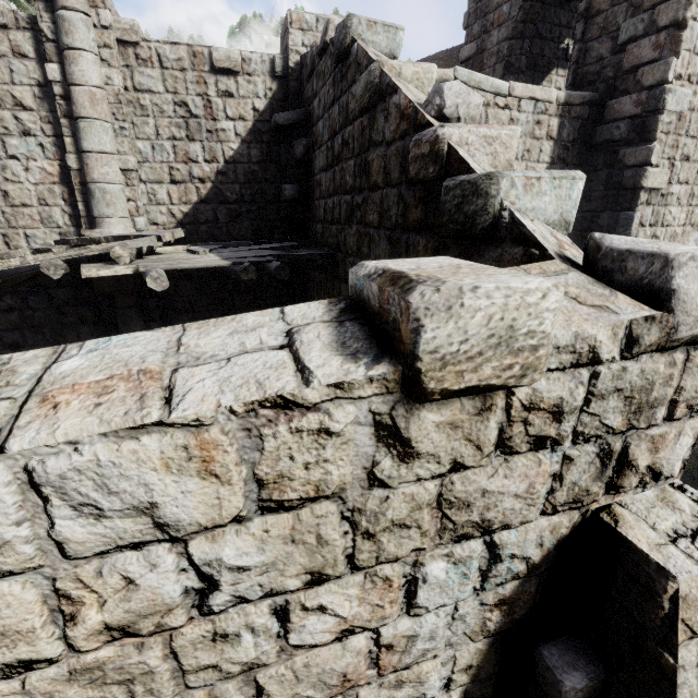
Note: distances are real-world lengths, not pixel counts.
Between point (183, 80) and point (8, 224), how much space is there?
527cm

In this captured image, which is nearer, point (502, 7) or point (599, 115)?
point (599, 115)

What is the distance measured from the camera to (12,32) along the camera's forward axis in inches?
280

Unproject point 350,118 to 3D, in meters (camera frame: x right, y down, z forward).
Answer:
(0.02, -3.44, 5.20)

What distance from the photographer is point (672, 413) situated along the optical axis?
2.00 metres

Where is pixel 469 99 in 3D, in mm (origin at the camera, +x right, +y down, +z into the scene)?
(1184, -2449, 3430)

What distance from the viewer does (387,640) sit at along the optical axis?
195 cm

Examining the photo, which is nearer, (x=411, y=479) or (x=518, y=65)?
(x=411, y=479)

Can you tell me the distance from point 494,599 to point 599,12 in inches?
416

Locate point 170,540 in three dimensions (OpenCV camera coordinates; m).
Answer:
(-0.68, 0.73, 1.32)

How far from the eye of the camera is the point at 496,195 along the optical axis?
251 centimetres

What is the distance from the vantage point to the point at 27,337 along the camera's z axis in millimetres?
8945

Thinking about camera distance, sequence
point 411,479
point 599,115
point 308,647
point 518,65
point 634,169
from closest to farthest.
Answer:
point 411,479 → point 308,647 → point 634,169 → point 599,115 → point 518,65

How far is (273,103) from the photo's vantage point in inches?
345

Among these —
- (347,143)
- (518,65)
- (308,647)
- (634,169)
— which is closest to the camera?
(308,647)

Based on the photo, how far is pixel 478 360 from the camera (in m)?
1.34

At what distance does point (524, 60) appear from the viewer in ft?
29.4

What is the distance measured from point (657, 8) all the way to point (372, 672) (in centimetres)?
1040

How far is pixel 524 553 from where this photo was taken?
205cm

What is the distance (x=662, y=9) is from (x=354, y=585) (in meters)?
9.99

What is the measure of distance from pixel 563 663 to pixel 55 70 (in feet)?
38.9

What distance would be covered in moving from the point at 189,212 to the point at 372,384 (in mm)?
9553

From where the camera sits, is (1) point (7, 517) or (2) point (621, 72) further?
(2) point (621, 72)
